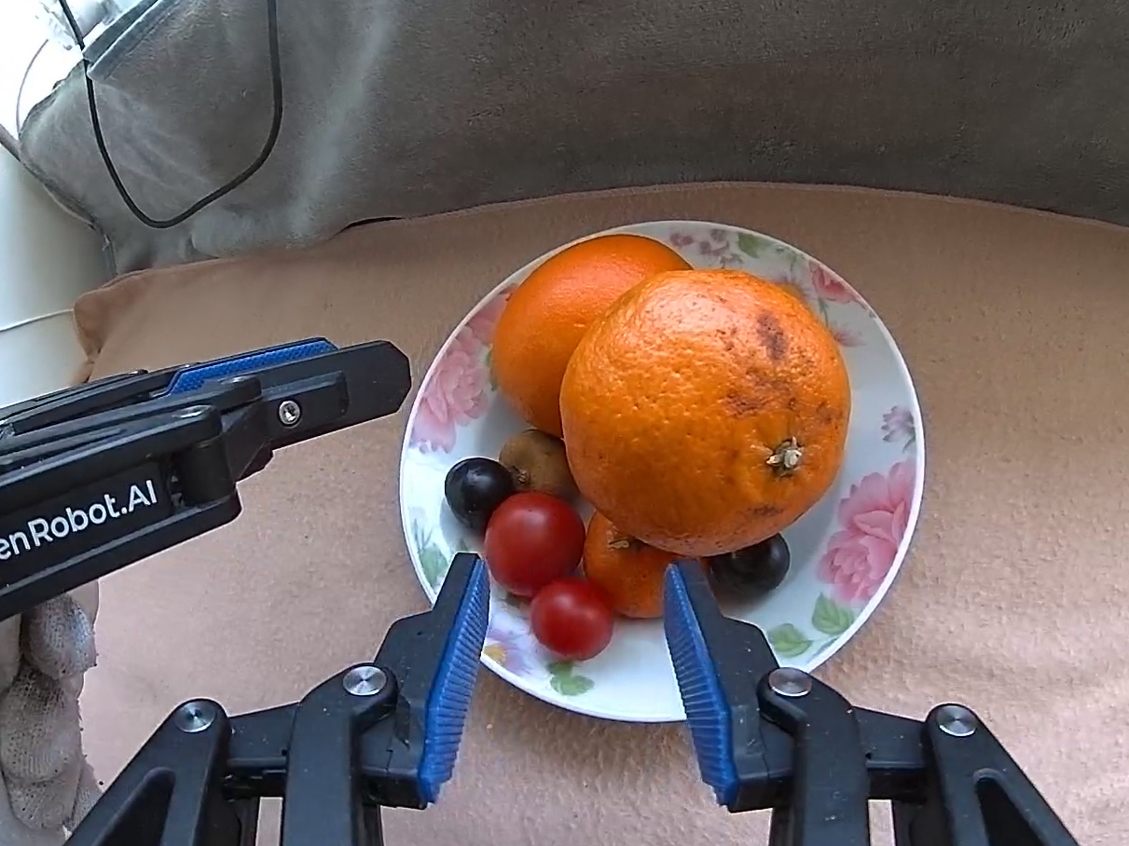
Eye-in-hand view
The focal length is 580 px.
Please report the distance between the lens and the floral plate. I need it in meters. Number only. 0.157
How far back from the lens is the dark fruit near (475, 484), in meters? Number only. 0.185
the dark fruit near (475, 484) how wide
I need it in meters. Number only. 0.020
